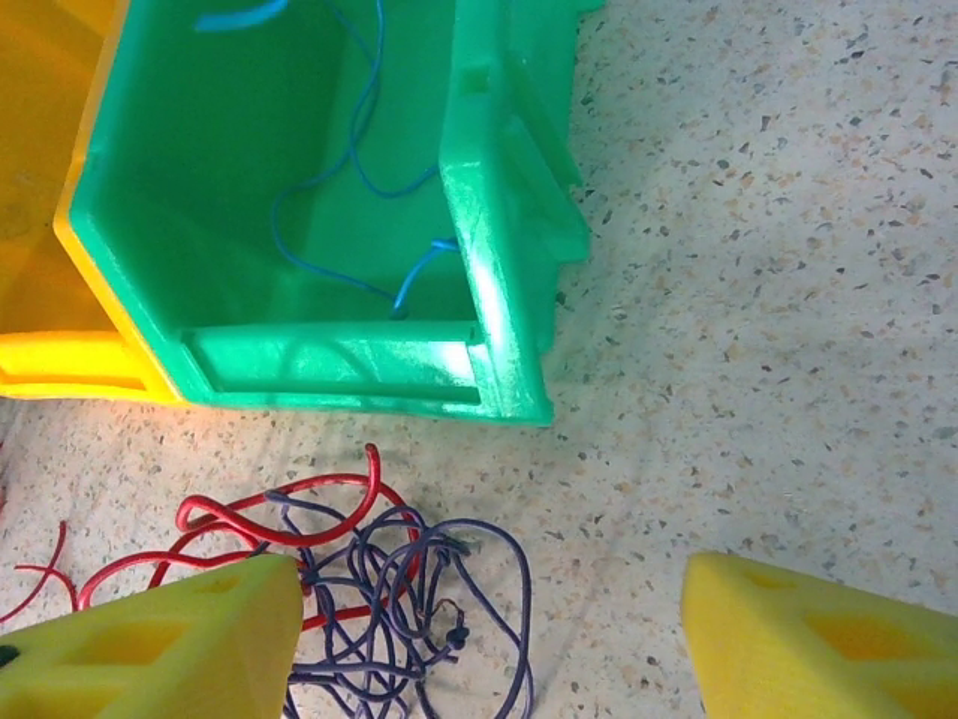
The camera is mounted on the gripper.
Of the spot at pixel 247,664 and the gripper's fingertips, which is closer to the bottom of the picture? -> the spot at pixel 247,664
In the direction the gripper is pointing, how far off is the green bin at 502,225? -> 1.8 inches
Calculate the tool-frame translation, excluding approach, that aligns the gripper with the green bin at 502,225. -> 0.1 inches right, 1.8 inches up
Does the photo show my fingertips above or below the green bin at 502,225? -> below
